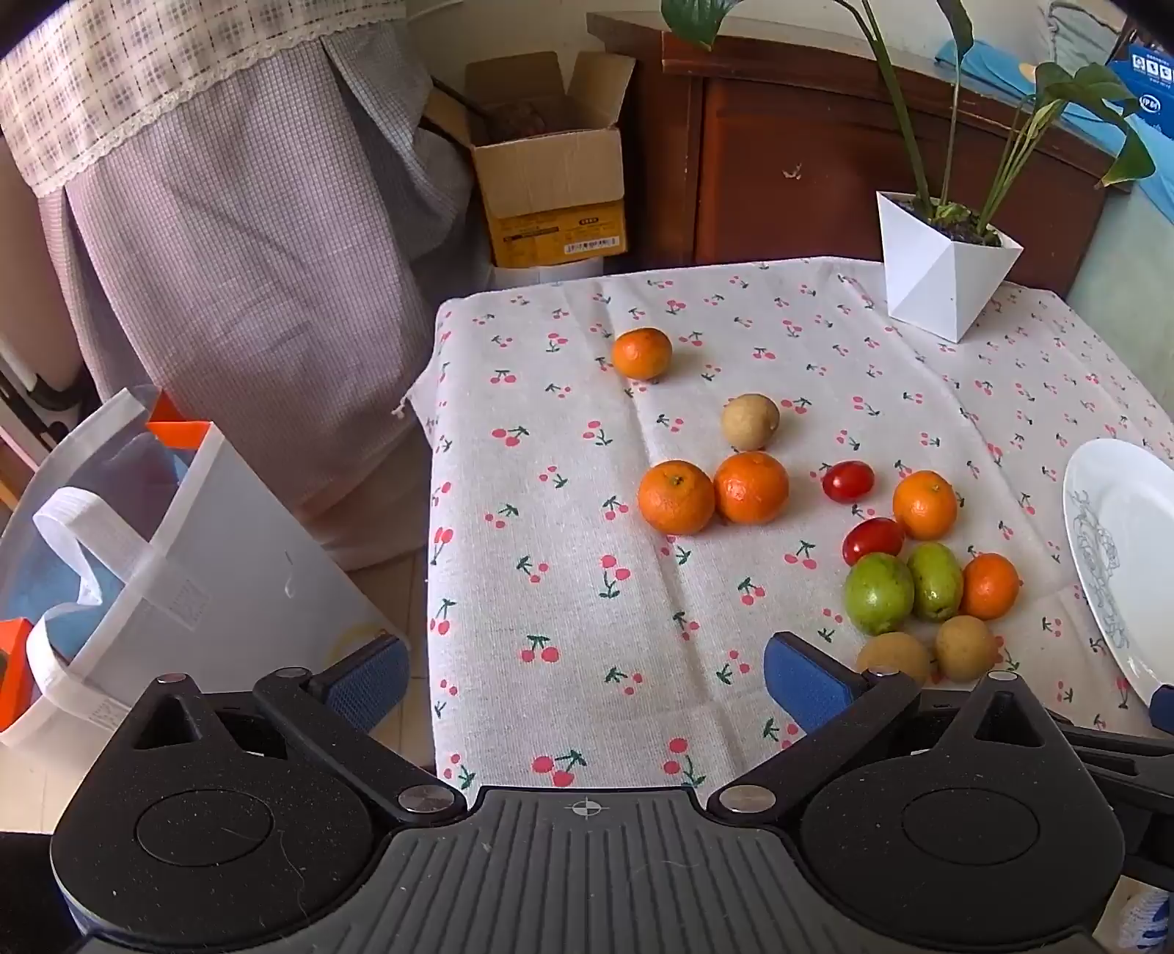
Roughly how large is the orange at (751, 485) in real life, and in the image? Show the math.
Physical span ≈ 3.0 cm
Edges: (751, 451), (751, 523)
Span in the image = 523 − 451 = 72 px
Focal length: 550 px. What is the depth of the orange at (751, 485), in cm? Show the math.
Depth = focal length × physical span ÷ span in the image = 550 × 3.0 ÷ 72 = 22.9 cm
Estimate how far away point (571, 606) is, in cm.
21.0
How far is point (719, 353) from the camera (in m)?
0.305
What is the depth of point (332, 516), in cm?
53.8
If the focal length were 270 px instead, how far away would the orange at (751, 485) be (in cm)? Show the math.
Depth = focal length × physical span ÷ span in the image = 270 × 3.0 ÷ 72 = 11.2 cm
